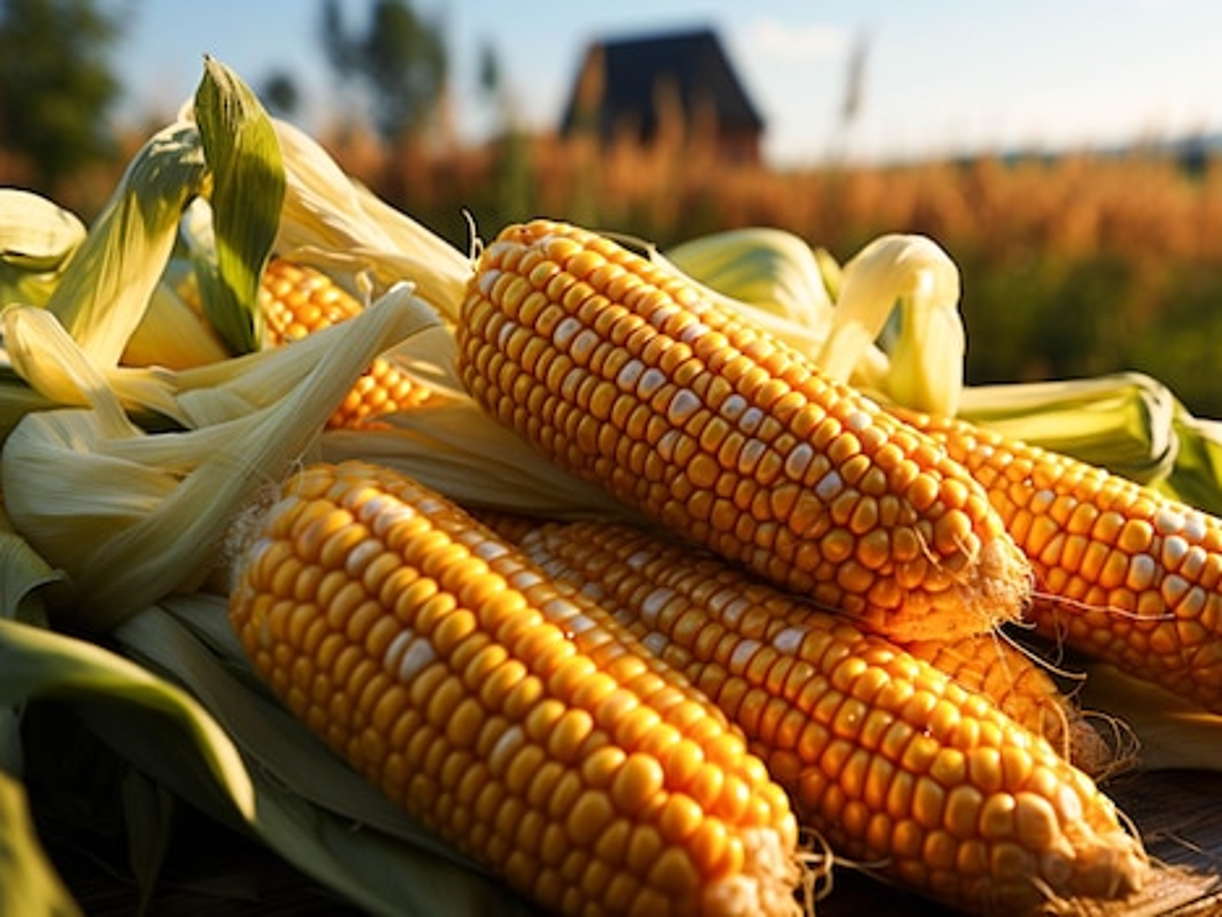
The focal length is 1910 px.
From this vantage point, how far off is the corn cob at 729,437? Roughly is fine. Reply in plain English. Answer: The depth is 460 mm.
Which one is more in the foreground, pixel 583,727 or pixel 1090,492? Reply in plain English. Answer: Pixel 583,727 is closest.
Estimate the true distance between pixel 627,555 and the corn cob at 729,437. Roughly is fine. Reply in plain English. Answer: Roughly 51 mm in a straight line.
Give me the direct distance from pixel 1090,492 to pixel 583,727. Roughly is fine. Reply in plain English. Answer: The distance is about 168 mm.
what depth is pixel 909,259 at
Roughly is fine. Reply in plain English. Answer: About 547 mm from the camera.
